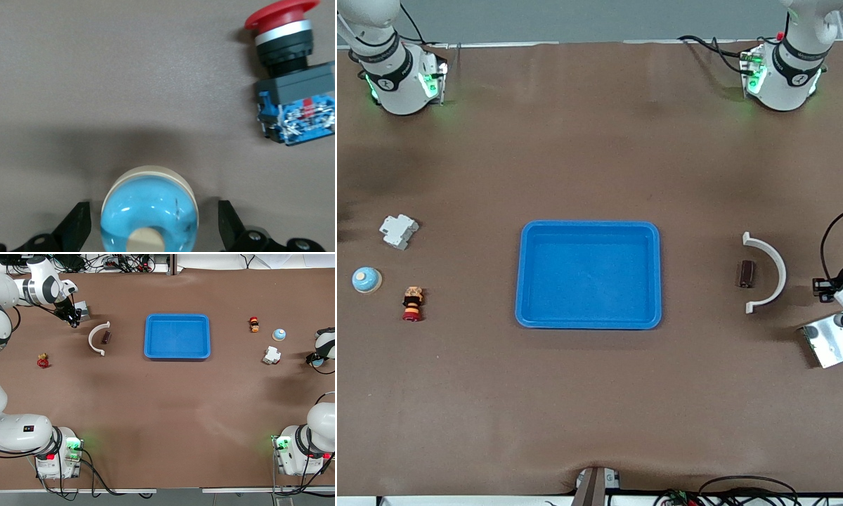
distance the bell near [150, 210] and the spot at pixel [45, 228]
Tell me briefly.
Answer: About 91 mm, straight-line.
Which is at less depth: the spot at pixel [192, 213] or the spot at pixel [149, 83]? Tell me briefly.
Answer: The spot at pixel [192, 213] is in front.
Checking: how far is the bell near [150, 210] from my camera right now? Tell me briefly.
Answer: 115 mm or so.
What's the distance from my viewpoint to the spot at pixel [45, 228]? Tell me briefly.
Answer: 153 mm or so.
How far is the spot at pixel [46, 216] from where the picture was taken? Tell me briefly.
Answer: 152 mm from the camera.
